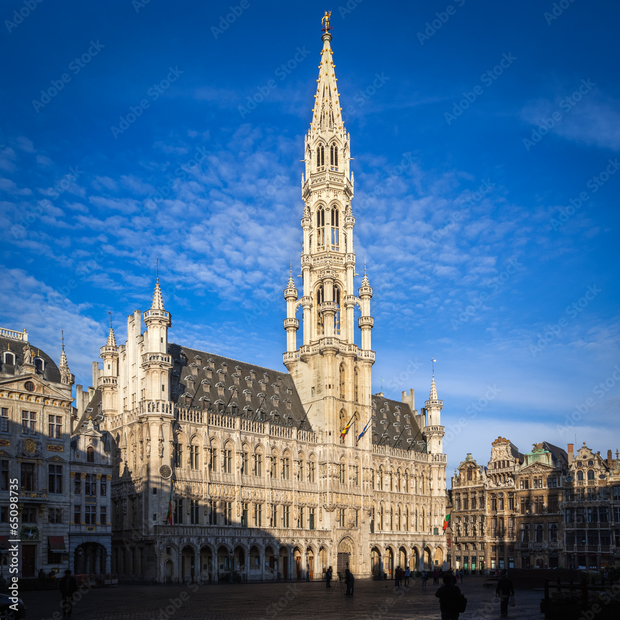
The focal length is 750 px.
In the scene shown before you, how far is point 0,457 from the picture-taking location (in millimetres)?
58531

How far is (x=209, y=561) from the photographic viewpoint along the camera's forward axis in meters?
75.7

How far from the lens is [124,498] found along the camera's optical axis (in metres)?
76.0

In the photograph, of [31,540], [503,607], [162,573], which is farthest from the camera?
[162,573]

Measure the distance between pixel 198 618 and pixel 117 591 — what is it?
999 inches

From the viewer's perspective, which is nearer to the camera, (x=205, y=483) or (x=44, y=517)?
(x=44, y=517)

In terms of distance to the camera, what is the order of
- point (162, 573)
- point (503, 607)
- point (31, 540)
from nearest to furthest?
1. point (503, 607)
2. point (31, 540)
3. point (162, 573)

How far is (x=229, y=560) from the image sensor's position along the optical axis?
253ft

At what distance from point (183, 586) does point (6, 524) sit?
15568 mm

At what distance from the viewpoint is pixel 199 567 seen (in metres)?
74.1

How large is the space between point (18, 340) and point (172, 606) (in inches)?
1419

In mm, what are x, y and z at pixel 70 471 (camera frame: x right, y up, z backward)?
(-20404, -13752, -64188)

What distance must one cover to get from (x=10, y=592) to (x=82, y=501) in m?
20.9

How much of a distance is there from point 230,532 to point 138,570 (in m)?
10.1

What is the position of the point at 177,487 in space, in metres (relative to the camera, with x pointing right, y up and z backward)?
(-13.10, -17.58, -74.62)

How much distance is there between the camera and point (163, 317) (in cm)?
7762

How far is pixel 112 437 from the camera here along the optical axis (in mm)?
78875

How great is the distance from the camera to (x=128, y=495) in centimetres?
7544

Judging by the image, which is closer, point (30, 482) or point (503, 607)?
point (503, 607)

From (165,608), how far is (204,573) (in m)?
38.5

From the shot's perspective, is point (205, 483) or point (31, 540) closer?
point (31, 540)

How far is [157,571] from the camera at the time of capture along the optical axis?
70.1m

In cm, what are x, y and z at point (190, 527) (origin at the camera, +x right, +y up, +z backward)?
(-1173, -2141, -7406)
